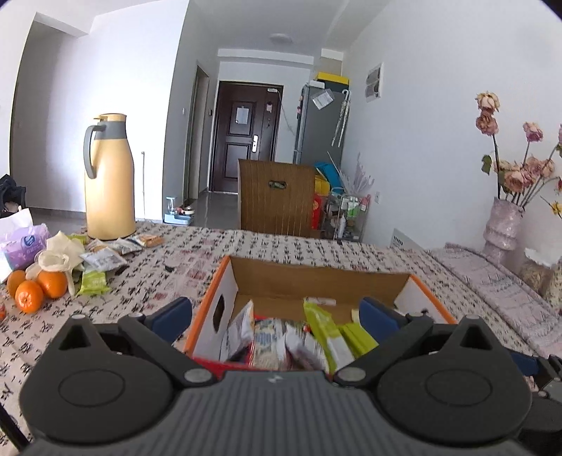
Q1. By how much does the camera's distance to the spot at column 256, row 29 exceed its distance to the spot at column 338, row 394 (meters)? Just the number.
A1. 2.76

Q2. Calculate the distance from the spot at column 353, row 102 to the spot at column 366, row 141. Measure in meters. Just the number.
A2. 0.75

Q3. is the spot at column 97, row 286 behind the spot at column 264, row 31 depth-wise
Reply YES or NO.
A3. NO

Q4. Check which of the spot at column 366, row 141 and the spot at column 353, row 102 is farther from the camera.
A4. spot at column 353, row 102

